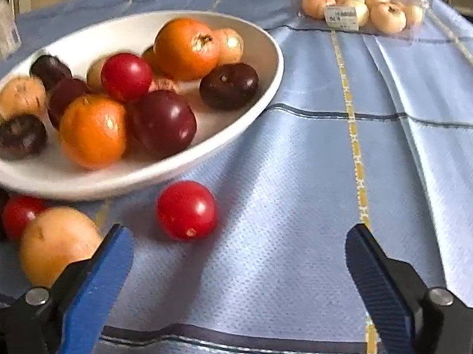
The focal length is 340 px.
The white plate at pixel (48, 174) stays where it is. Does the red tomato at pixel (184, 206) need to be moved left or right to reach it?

Left.

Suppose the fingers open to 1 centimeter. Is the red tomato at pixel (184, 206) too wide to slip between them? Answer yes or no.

Yes.

